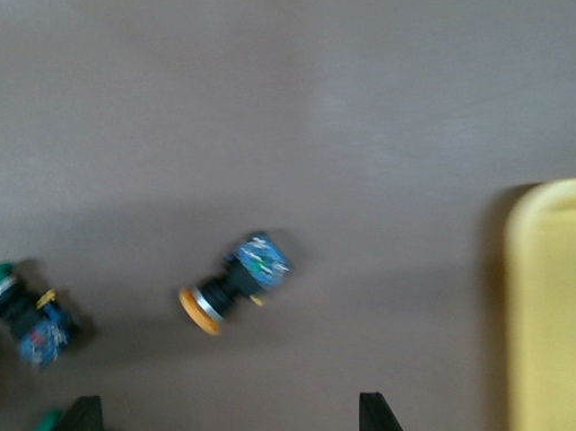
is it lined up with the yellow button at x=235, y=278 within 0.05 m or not yes
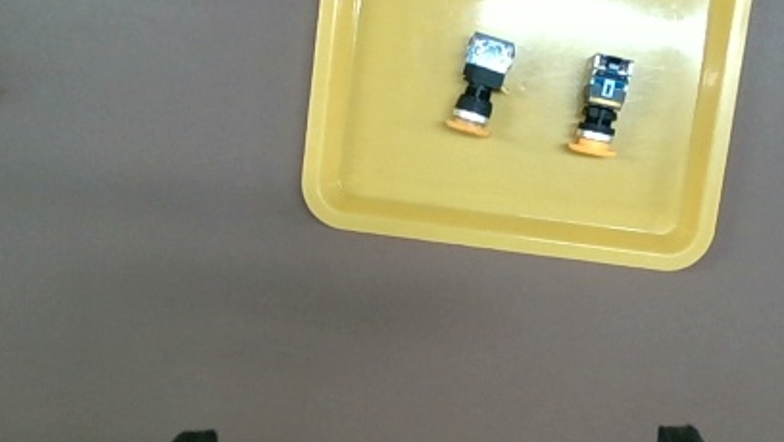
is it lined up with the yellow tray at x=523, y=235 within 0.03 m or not no
